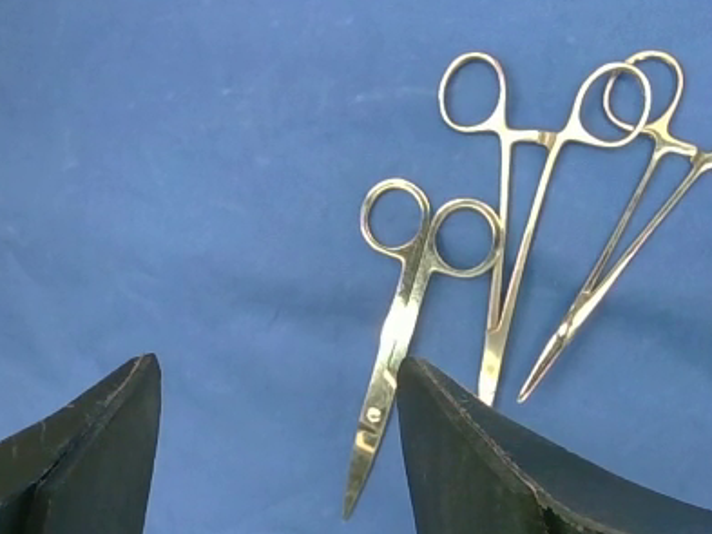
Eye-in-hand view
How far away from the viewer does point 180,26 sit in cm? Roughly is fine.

29

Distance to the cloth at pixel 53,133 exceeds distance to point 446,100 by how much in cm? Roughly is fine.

4

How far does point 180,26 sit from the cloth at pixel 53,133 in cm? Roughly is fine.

8

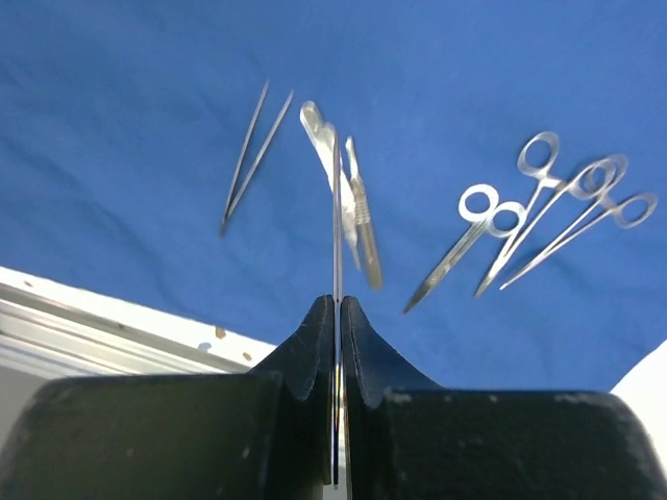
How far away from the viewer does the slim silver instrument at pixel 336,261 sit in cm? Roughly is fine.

34

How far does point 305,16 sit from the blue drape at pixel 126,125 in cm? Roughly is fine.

15

